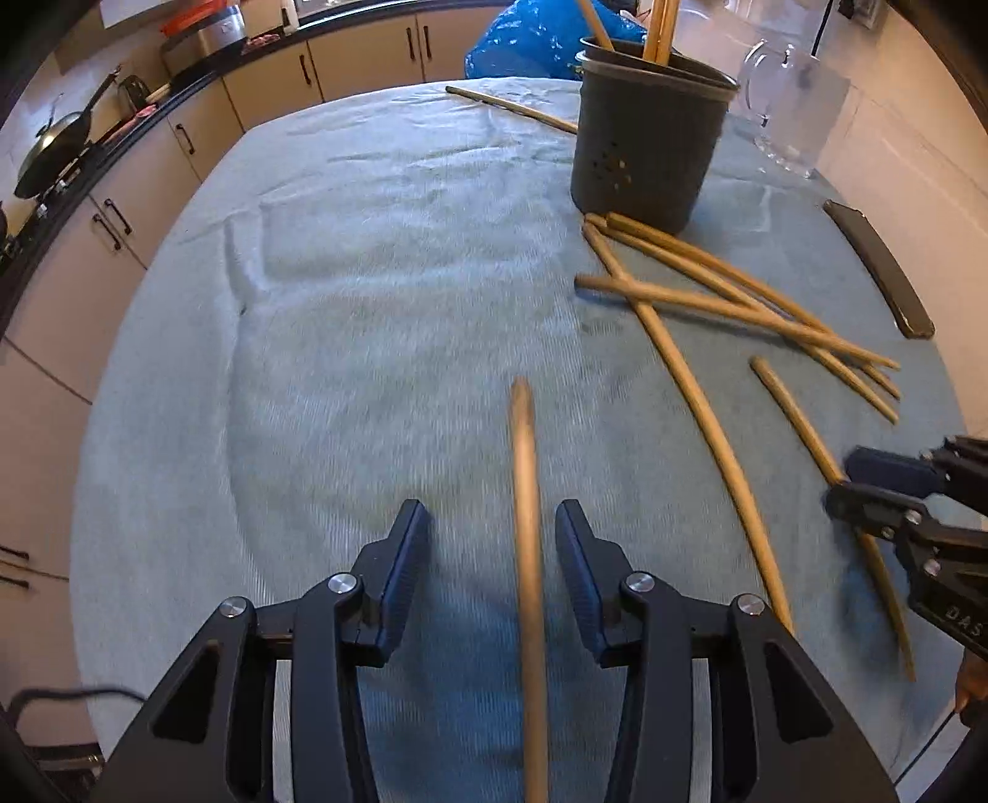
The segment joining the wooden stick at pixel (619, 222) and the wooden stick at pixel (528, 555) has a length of 0.165 metres.
